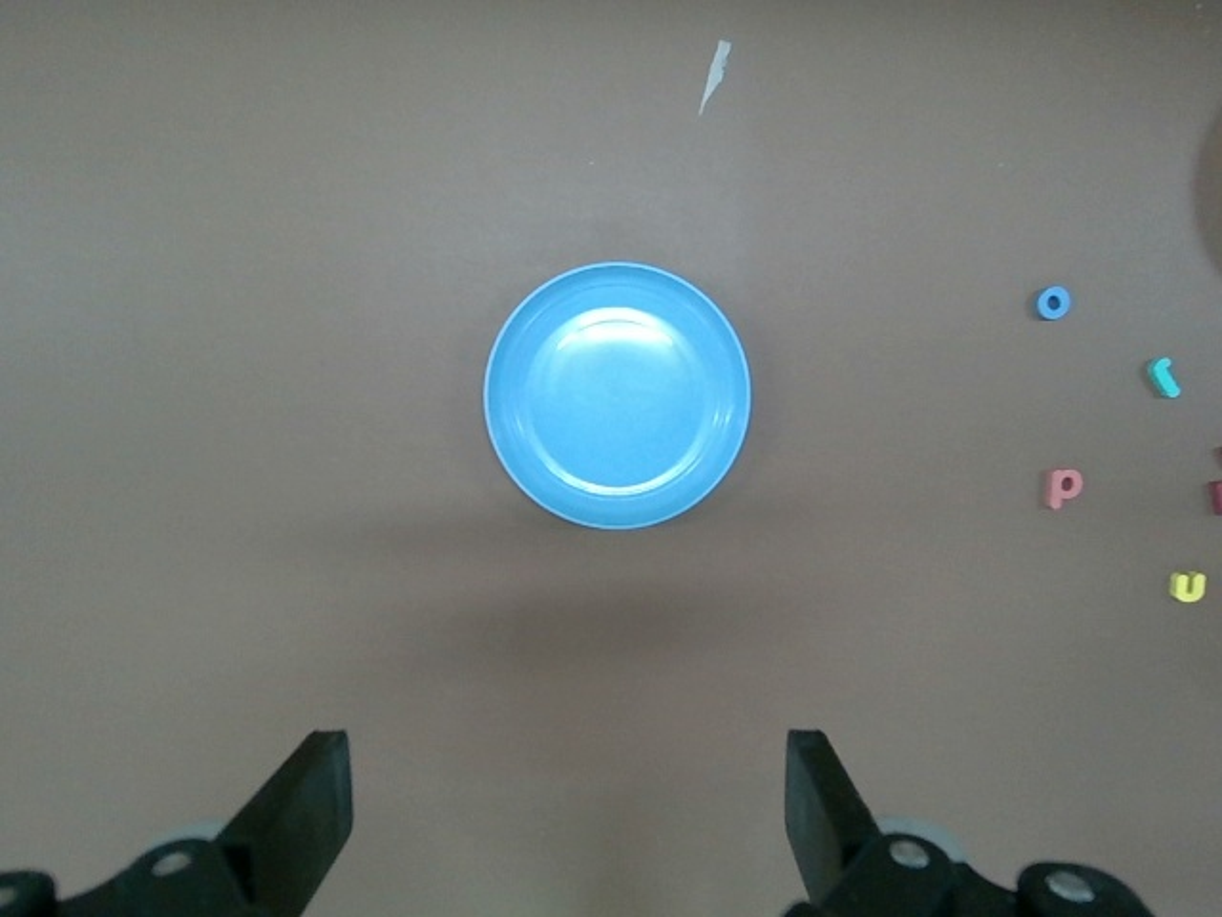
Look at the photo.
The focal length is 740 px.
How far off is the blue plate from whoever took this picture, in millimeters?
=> 566 millimetres
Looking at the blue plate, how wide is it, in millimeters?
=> 196 millimetres
